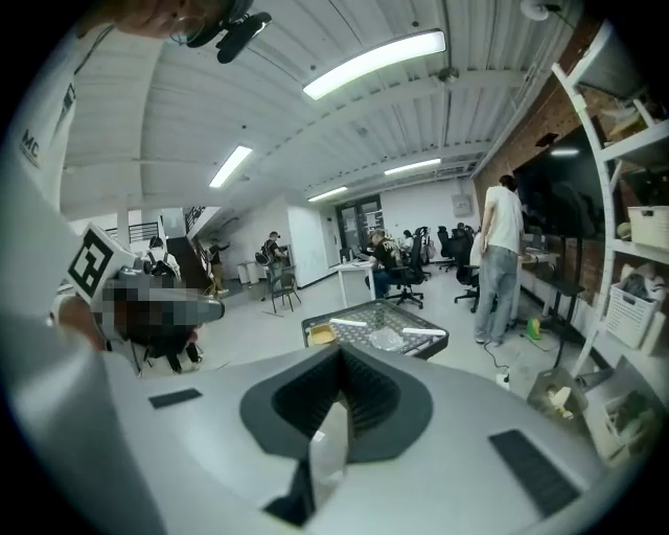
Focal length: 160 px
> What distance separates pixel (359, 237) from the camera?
~587.0cm.
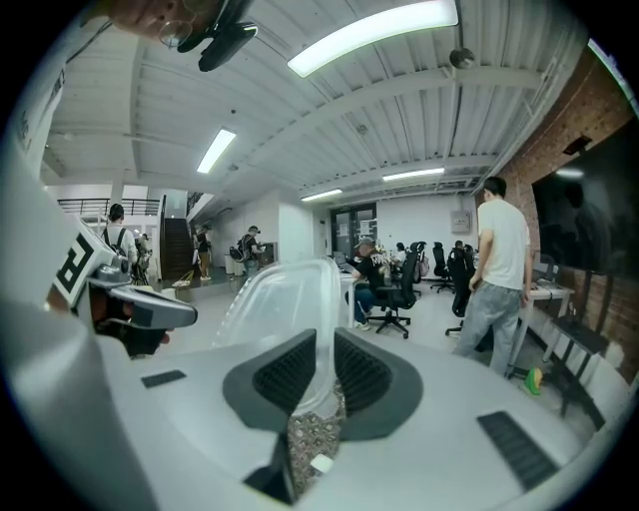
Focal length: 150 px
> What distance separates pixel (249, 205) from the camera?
~466.1cm.
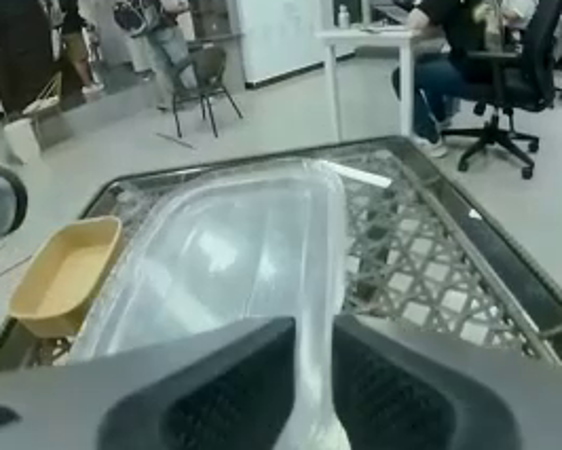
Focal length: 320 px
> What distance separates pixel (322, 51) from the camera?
~423.9cm.
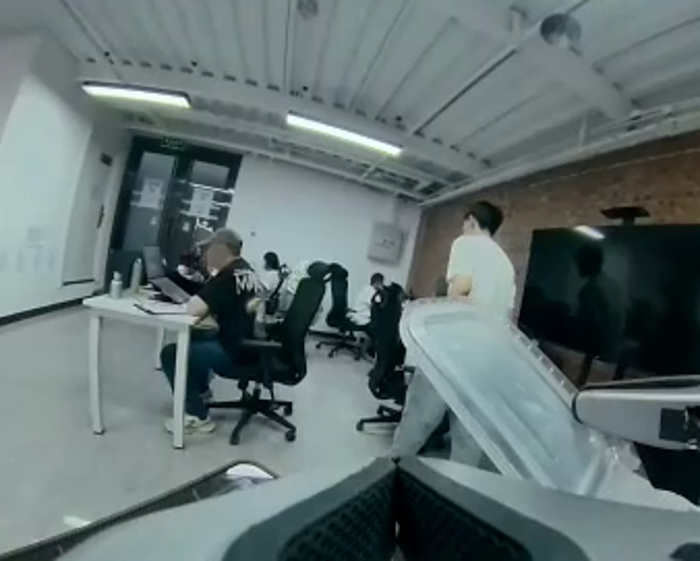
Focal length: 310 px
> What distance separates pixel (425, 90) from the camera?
~267.2cm.
